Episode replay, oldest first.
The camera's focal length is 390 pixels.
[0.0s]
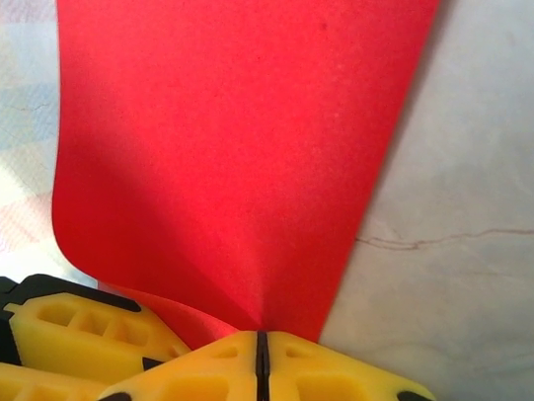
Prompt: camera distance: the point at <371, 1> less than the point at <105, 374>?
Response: Yes.

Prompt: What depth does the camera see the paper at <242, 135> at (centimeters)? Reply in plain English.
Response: Maybe 7.4 cm.

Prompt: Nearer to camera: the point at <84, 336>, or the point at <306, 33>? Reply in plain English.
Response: It's the point at <306, 33>.

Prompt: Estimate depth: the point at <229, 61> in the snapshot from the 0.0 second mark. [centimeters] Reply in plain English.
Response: Approximately 7.0 cm.

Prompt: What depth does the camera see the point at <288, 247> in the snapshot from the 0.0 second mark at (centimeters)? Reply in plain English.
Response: About 7.7 cm.

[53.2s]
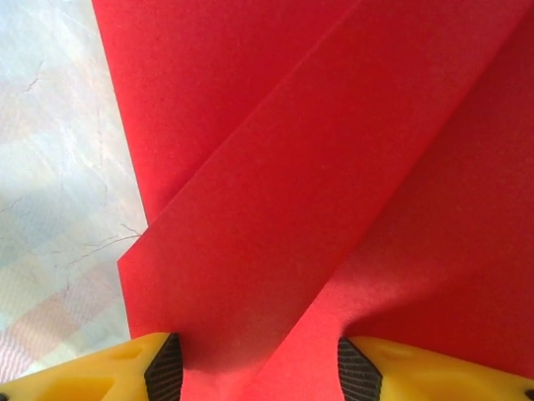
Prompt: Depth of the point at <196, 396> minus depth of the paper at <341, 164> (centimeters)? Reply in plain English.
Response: Roughly 4.1 cm.

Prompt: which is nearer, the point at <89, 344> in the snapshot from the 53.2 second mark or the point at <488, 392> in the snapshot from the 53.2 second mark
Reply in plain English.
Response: The point at <488, 392> in the snapshot from the 53.2 second mark sits closer.

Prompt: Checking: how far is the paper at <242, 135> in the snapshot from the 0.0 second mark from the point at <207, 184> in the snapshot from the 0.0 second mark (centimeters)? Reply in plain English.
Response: ~1.8 cm

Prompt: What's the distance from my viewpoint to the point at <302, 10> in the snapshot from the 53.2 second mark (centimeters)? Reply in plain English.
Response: It's roughly 5.9 cm from the lens.

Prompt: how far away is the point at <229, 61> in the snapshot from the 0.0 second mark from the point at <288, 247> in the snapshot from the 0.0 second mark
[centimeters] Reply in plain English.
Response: ~3.7 cm

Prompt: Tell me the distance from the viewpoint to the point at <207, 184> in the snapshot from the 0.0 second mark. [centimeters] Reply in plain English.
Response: Around 8.7 cm.

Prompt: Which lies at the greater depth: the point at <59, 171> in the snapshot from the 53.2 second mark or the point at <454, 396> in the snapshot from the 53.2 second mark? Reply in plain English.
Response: The point at <59, 171> in the snapshot from the 53.2 second mark is further away.

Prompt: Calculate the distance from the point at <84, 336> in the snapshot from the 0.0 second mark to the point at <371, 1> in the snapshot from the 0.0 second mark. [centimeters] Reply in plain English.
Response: Straight line: 11.4 cm.

